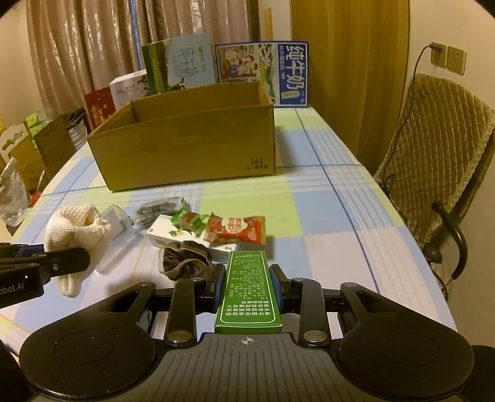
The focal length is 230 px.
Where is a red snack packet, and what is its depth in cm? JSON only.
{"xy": [248, 229], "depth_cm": 26.3}
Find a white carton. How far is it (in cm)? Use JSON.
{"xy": [129, 87], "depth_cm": 57.3}
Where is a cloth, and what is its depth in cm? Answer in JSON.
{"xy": [83, 229], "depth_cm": 14.6}
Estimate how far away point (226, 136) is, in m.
0.356
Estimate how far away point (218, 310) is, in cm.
8.7
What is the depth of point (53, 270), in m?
0.121
